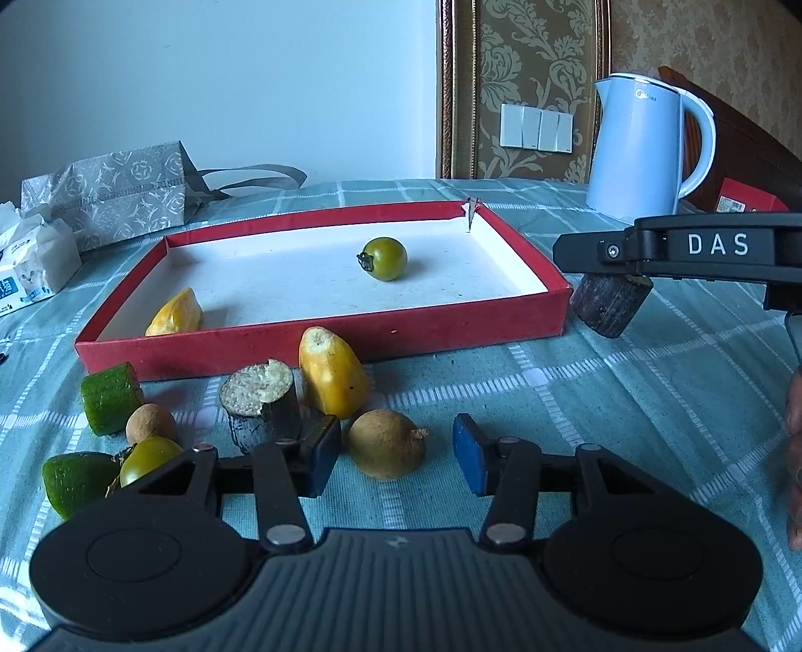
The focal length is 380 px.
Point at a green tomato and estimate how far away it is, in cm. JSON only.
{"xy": [385, 259], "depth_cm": 27.3}
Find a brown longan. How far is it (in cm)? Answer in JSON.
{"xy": [387, 444], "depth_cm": 14.1}
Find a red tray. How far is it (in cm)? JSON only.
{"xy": [434, 328], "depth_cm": 20.3}
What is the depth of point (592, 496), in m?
0.067
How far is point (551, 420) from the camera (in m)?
0.175
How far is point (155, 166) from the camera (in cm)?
38.0
